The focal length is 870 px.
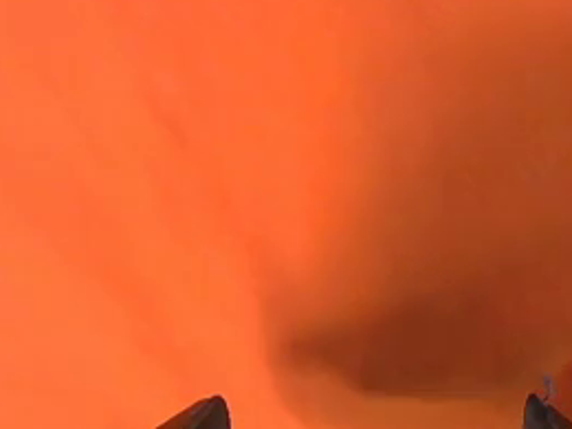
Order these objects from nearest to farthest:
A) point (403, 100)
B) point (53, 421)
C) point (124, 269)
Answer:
point (403, 100), point (124, 269), point (53, 421)

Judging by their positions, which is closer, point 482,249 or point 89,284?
point 482,249

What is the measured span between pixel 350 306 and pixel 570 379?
42 mm

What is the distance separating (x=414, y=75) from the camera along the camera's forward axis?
0.134 meters

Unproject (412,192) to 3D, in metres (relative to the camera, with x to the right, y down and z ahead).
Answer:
(0.021, -0.004, 0.143)

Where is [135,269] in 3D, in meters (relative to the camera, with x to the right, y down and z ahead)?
(-0.029, 0.011, 0.171)

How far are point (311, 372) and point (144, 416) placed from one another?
4.3 centimetres

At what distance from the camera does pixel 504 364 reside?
0.150 meters

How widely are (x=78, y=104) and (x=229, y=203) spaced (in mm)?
31

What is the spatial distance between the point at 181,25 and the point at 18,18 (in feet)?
0.099

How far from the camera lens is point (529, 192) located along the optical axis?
135 millimetres

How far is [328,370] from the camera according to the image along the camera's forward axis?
16.5cm

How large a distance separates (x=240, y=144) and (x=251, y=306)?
33 mm

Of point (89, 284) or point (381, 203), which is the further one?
point (89, 284)

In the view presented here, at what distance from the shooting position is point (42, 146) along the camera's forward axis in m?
0.167

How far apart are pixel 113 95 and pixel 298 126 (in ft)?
0.110

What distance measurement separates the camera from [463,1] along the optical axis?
0.127 metres

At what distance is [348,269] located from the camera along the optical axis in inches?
6.05

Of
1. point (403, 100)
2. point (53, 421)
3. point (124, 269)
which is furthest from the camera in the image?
point (53, 421)

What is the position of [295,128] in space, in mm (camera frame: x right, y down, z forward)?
(2, -14, 146)

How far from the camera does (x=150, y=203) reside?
0.163 m

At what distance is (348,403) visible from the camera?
16.7 centimetres

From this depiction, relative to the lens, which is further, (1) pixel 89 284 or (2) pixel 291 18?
(1) pixel 89 284
